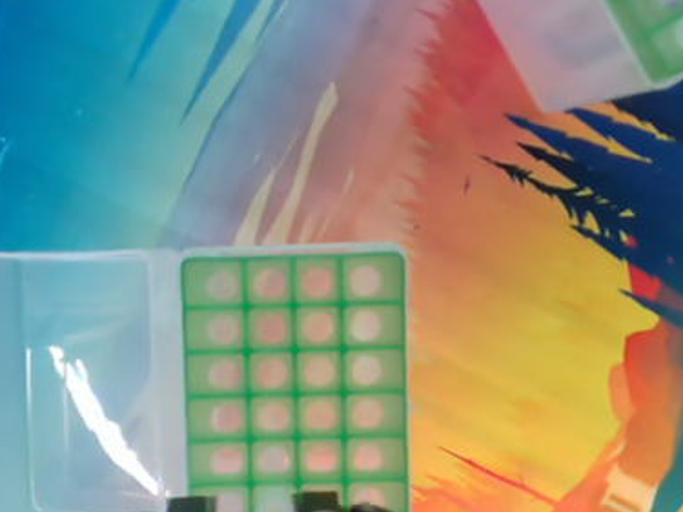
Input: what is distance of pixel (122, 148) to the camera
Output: 0.427 m
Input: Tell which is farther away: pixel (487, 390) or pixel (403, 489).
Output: pixel (487, 390)
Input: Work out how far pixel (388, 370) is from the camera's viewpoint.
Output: 0.310 m
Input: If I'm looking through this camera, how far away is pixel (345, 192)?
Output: 0.440 m
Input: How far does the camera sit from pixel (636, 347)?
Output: 0.461 m
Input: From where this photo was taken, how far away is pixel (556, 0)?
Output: 0.352 m
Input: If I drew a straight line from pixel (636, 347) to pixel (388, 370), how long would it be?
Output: 0.206 m
